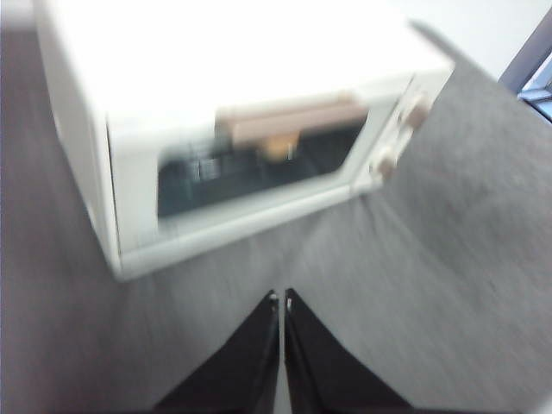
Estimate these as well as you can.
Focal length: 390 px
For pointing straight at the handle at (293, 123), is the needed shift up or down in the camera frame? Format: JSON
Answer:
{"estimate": "up"}
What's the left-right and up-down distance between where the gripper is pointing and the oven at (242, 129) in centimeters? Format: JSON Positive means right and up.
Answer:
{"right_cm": -2.9, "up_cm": 2.5}
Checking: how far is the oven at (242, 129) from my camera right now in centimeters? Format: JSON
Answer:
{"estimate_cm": 28.6}
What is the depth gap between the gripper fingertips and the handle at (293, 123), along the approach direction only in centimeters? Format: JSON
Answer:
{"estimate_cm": 20.1}
